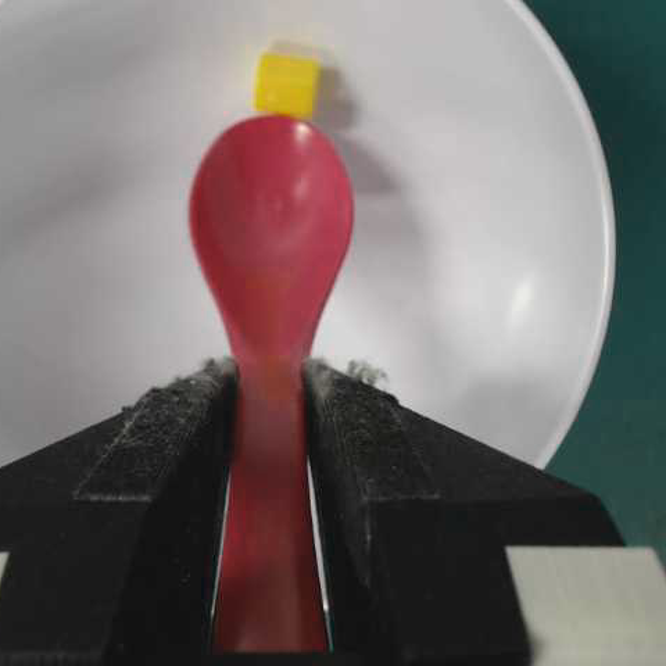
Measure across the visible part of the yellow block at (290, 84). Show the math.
Physical size ≈ 1.5 cm
Endpoints: (255, 79), (318, 89)
Size in pixels = √((318 − 255)² + (89 − 79)²) = 64 px
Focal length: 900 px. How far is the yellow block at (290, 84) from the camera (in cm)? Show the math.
Distance from the camera = focal length × physical size / size in pixels = 900 × 1.5 / 64 = 21.1 cm
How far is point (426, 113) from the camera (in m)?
0.221
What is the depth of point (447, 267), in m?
0.230
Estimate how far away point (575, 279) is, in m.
0.191
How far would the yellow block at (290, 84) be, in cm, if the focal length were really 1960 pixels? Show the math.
Distance from the camera = focal length × physical size / size in pixels = 1960 × 1.5 / 64 = 45.9 cm
